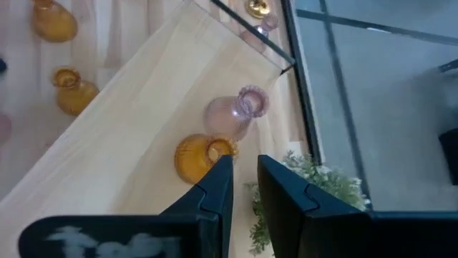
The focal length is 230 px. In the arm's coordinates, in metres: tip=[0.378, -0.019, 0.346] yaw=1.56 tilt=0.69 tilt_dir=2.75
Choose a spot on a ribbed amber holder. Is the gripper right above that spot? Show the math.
Ribbed amber holder: pixel (191, 162)
Where the gripper would land: (188, 185)
Gap right in the picture: about -0.001 m
Gap up in the picture: about 0.028 m
Picture right, in the arm's axes = (cos(yaw), sin(yaw)) = (cos(1.56), sin(1.56)) = (0.011, 1.000)
Picture up, in the arm's axes = (-sin(yaw), cos(yaw)) = (-1.000, 0.011)
Move = gap right * picture right + gap up * picture up = -0.001 * (0.011, 1.000) + 0.028 * (-1.000, 0.011) = (-0.028, -0.001) m
New position = tip + move = (0.378, -0.019) + (-0.028, -0.001) = (0.350, -0.020) m
Distance to move = sqrt((-0.028)^2 + (-0.001)^2) = 0.028 m
Lined up (within 0.02 m)? 0.028 >= 0.02, so no
